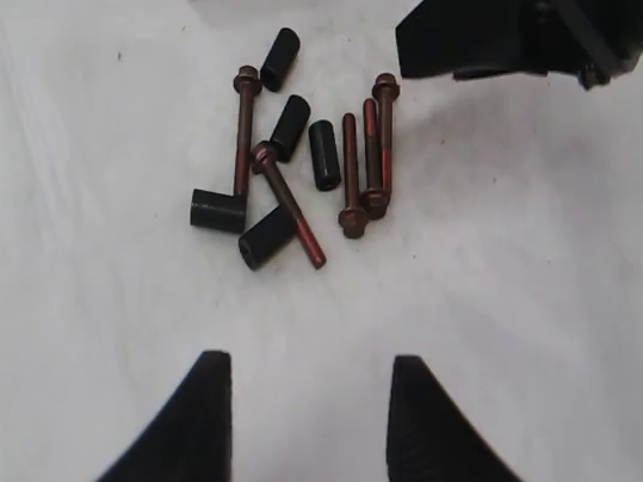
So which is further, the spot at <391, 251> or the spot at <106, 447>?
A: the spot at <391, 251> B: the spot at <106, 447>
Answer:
A
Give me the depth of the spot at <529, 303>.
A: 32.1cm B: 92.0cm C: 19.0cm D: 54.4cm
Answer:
A
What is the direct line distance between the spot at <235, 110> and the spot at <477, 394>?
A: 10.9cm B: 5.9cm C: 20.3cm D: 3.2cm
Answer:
C
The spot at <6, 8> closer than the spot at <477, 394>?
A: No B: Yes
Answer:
A
